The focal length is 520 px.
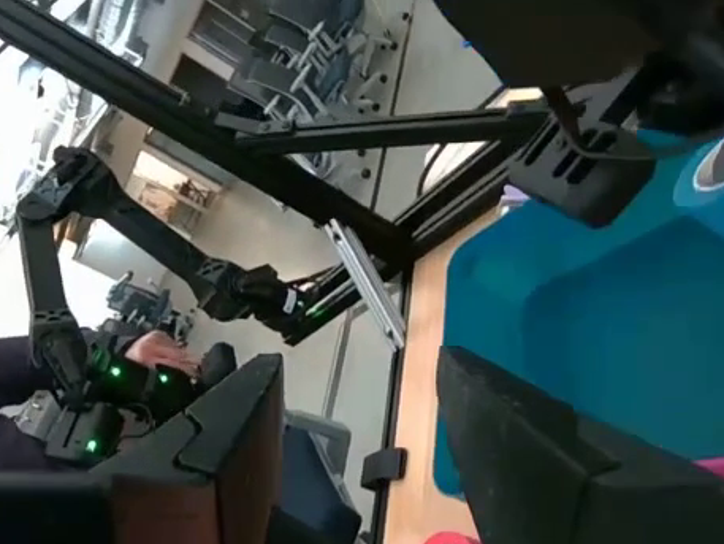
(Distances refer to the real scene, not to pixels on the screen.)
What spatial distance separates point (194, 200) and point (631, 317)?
12.736 feet

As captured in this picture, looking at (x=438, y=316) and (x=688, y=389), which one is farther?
(x=438, y=316)

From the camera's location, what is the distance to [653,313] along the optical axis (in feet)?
1.03

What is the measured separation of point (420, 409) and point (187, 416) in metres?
0.40

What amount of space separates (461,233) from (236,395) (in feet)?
1.56

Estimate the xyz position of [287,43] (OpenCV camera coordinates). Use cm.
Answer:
(-60.8, -183.7, 411.4)

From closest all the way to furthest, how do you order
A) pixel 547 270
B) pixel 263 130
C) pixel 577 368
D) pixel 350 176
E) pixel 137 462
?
pixel 137 462, pixel 577 368, pixel 547 270, pixel 263 130, pixel 350 176

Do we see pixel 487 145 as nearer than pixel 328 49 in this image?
Yes

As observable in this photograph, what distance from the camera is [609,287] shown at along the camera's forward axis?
349mm

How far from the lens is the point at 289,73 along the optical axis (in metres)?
3.91

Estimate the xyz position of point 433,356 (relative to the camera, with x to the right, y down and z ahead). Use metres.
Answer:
(0.063, 0.077, 0.474)

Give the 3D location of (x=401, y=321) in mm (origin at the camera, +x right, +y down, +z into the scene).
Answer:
(39, 51, 540)

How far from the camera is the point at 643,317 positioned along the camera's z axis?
0.32m

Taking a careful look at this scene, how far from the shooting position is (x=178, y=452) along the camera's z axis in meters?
0.06

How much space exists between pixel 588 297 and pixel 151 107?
0.40 metres

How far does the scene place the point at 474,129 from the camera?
44.6 cm

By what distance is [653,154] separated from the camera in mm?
188

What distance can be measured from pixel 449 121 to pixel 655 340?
9.42 inches

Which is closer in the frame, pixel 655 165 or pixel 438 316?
pixel 655 165

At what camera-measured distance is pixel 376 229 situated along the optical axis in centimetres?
56.6

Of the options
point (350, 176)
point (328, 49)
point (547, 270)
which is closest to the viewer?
point (547, 270)

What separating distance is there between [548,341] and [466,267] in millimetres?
76

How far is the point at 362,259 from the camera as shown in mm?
550
